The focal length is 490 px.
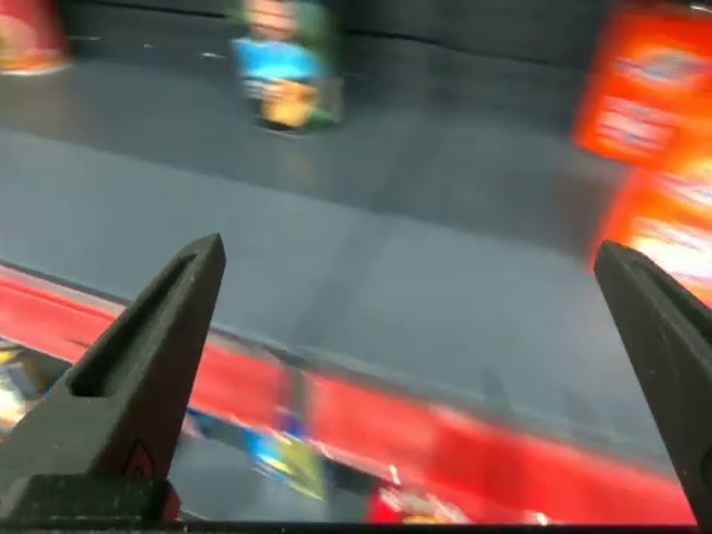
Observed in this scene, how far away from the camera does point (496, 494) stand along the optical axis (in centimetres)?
22.2

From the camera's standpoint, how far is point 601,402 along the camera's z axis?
0.700ft

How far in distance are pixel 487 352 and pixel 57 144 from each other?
339 millimetres

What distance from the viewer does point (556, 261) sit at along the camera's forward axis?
0.920 feet

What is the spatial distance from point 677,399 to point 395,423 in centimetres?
15.9

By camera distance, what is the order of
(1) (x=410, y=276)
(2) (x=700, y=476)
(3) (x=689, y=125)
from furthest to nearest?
1. (1) (x=410, y=276)
2. (3) (x=689, y=125)
3. (2) (x=700, y=476)

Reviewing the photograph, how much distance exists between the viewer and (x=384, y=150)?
372 mm

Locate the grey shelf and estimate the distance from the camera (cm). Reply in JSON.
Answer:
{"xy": [396, 223], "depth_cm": 31.0}

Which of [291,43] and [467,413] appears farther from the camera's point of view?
[291,43]

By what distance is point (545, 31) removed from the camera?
0.342 metres

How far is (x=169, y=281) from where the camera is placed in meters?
0.104

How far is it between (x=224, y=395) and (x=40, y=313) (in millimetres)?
122

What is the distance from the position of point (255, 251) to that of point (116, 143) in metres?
0.163

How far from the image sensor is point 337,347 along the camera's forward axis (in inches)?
9.50

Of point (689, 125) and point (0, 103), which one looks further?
point (0, 103)

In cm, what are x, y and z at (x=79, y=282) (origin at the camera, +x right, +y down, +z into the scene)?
(-15.2, 0.9, 27.7)

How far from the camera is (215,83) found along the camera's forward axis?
1.413ft

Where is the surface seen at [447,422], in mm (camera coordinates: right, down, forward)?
(42, 70, 219)
